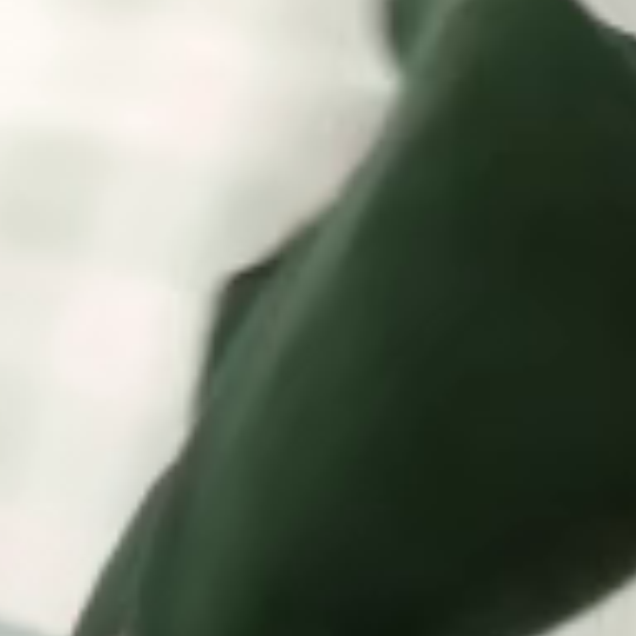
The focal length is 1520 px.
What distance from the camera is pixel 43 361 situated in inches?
19.94

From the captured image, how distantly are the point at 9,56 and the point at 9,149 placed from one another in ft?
0.10

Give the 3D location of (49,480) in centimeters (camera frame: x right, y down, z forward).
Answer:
(-9.0, 5.5, 50.4)

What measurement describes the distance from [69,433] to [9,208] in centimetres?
8.0

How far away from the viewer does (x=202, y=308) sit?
1.595ft

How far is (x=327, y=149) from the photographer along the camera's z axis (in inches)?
18.62

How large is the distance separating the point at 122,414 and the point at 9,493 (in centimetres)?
5.1

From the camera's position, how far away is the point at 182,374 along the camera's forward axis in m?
0.49

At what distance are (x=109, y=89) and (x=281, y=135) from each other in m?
0.06

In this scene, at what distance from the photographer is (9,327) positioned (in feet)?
1.68

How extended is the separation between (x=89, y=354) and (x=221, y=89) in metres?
0.10

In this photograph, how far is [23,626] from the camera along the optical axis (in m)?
0.51

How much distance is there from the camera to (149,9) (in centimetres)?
49.6

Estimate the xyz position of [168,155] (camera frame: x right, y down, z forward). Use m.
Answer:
(-0.048, -0.053, 0.492)

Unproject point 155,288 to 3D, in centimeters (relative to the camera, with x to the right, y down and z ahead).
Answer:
(-5.3, -1.0, 49.3)

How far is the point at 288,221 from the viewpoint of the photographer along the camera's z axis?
1.564 feet

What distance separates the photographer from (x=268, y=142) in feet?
1.57
